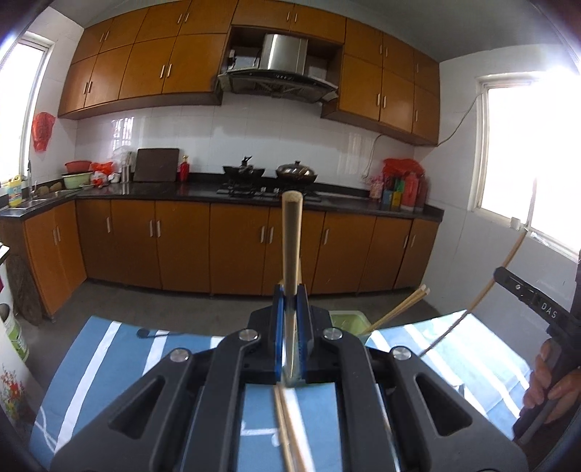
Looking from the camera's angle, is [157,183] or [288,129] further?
[288,129]

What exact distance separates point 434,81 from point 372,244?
5.956 ft

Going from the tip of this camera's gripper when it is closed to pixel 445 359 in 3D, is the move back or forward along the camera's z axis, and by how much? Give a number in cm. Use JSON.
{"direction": "forward", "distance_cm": 28.6}

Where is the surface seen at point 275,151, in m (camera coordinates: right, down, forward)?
(-0.123, -0.737, 1.826)

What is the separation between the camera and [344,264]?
5.429ft

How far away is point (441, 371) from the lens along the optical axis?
37.5 cm

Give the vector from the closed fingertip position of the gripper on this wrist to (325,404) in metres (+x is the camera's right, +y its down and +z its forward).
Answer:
(0.064, 0.270, 0.188)

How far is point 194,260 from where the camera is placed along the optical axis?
4.645ft

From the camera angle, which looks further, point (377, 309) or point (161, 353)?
point (377, 309)

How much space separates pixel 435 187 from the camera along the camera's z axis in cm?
179.3

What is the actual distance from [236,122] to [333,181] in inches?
40.38

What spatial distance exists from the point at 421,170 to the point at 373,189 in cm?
55.9

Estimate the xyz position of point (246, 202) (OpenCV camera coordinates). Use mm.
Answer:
(-269, -215, 1359)

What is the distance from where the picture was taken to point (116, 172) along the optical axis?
149.3 centimetres

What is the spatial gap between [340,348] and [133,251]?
1666 millimetres

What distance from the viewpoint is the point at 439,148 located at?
5.528 feet

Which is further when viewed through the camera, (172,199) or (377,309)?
(377,309)

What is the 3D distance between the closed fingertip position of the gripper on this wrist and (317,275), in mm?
1545

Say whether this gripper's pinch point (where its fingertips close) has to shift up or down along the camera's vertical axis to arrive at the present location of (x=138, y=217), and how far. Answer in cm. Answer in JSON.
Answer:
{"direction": "up", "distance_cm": 16.6}

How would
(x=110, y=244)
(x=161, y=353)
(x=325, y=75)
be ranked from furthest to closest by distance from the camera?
(x=325, y=75) > (x=110, y=244) > (x=161, y=353)

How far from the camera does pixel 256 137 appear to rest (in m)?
1.75

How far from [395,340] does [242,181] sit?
1377 millimetres

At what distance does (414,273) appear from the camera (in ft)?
6.08

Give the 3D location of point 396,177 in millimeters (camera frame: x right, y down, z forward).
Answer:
(1029, -575, 1938)

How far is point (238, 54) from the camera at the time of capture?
4.713ft

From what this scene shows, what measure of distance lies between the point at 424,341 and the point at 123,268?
5.973 feet

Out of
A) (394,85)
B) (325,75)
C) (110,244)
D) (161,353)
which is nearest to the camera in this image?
(161,353)
